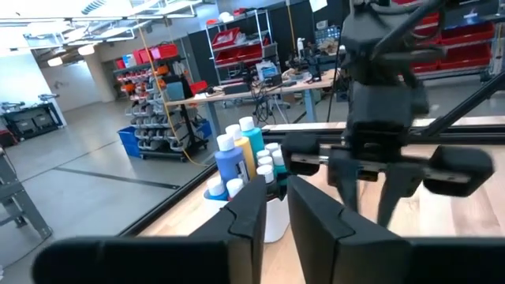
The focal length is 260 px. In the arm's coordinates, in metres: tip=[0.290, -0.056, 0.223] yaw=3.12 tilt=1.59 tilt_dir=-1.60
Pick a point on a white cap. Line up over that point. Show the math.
White cap: pixel (225, 139)
Where the gripper would land: below the picture
Error right in the picture ≈ -0.072 m
Error up in the picture ≈ 0.314 m
Picture right, in the arm's axes = (cos(yaw), sin(yaw)) = (cos(3.12), sin(3.12)) = (-1.000, 0.022)
Picture up, in the arm's axes = (-sin(yaw), cos(yaw)) = (-0.022, -1.000)
Move = error right · picture right + error up · picture up = -0.072 · (-1.000, 0.022) + 0.314 · (-0.022, -1.000) = (0.065, -0.316) m
Goal = tip + move = (0.290, -0.056) + (0.065, -0.316) = (0.355, -0.372) m
Distance to move = √(0.065² + (-0.316)²) = 0.323 m
Lined up already (within 0.02 m)? 0.323 ≥ 0.02, so no
